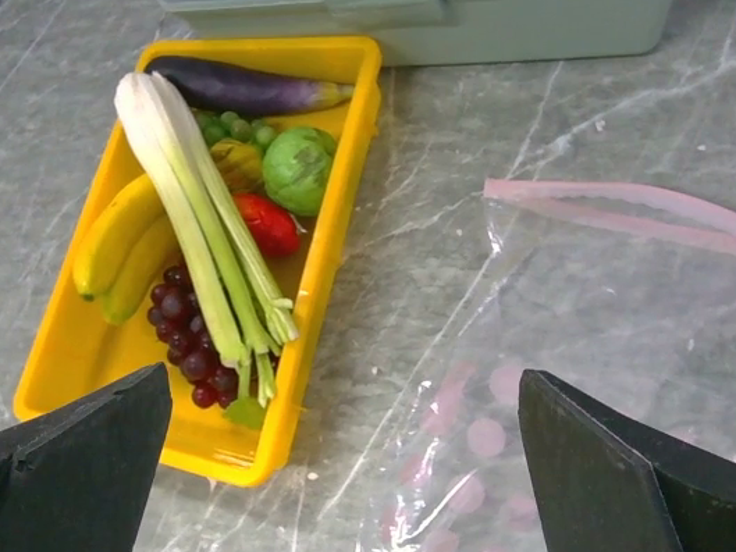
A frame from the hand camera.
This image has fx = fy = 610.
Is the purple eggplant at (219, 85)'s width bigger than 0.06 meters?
no
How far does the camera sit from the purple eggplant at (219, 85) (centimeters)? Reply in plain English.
The purple eggplant at (219, 85) is at a depth of 55.1 centimeters.
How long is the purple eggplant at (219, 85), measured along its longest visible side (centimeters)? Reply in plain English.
In real life, the purple eggplant at (219, 85) is about 15.5 centimeters long.
